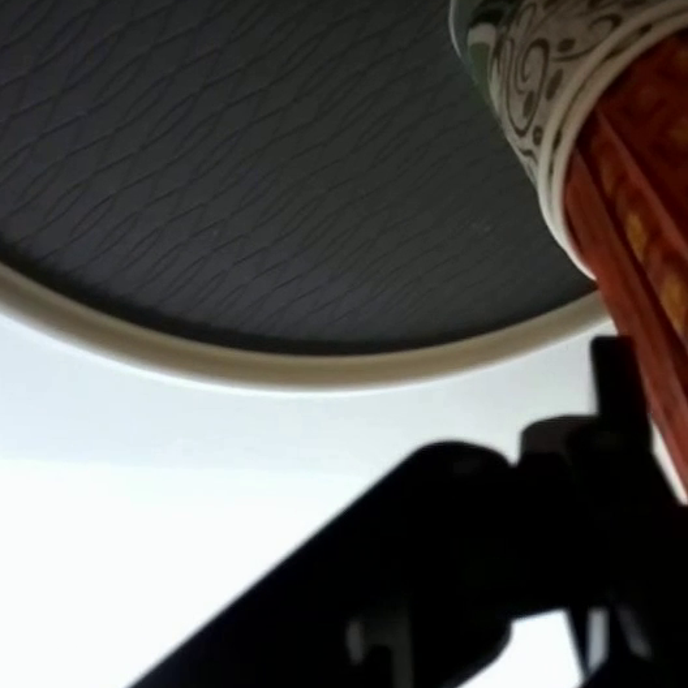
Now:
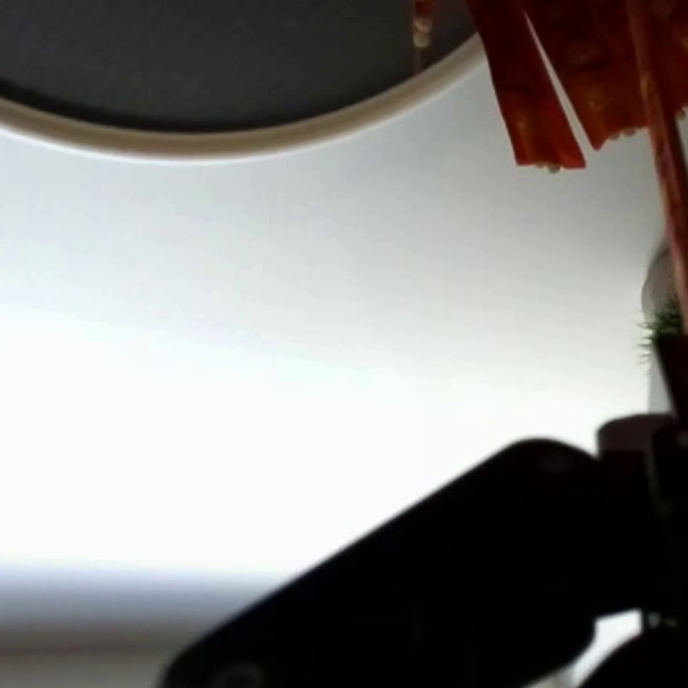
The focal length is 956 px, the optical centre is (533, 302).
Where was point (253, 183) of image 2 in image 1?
[482, 385]
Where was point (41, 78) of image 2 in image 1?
[260, 316]
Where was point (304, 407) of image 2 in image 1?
hidden
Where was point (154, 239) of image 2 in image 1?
[369, 464]
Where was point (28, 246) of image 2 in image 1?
[229, 496]
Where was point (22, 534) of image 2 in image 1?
out of view
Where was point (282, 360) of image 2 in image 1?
hidden
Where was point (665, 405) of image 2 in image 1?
on the gripper
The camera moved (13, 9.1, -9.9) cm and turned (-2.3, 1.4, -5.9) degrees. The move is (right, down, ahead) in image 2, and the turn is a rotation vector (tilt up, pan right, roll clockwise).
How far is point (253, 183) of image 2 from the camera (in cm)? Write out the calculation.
Same point in image 1: (482, 385)
Lens distortion: small
Corrected for the turn = (482, 385) rotated by (2.3, -1.4, 5.9) degrees = (452, 340)
Disparity in x = 452 - 253 = 199 px
Pixels from centre = 452 - 533 = -81 px
Depth = (focal length × move right - pixels from centre × move ahead) / disparity = (956 × 13 - (-81) × (-9.9)) / 199 = (12428 - 801.9) / 199 = 11626.1 / 199 = 58.4 cm
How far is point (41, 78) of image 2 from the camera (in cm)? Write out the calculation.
Same point in image 1: (260, 316)
Lens distortion: small
Corrected for the turn = (260, 316) rotated by (2.3, -1.4, 5.9) degrees = (236, 248)
Disparity in x = 236 - 41 = 195 px
Pixels from centre = 236 - 533 = -297 px
Depth = (focal length × move right - pixels from centre × move ahead) / disparity = (956 × 13 - (-297) × (-9.9)) / 195 = (12428 - 2940.3) / 195 = 9487.7 / 195 = 48.7 cm
